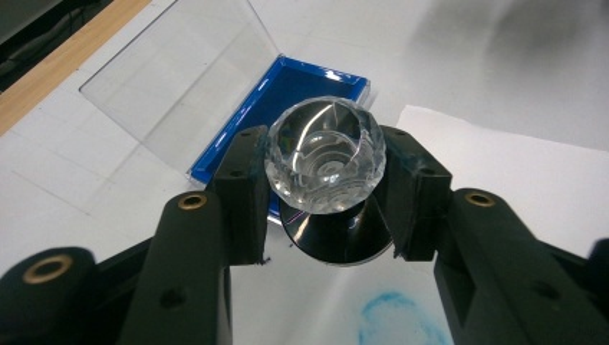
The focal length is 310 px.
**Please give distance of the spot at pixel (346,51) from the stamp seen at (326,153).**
Around 225 mm, point to point.

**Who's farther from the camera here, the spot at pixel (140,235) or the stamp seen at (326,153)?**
The spot at pixel (140,235) lies farther out.

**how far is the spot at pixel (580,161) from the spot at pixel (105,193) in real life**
Best guess: 347 mm.

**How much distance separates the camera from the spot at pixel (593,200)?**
192 mm or so.

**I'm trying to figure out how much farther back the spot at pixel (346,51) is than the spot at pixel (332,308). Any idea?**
108 mm more distance.

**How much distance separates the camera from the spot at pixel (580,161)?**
Roughly 206 mm from the viewpoint.

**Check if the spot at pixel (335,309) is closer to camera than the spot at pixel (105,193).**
Yes.

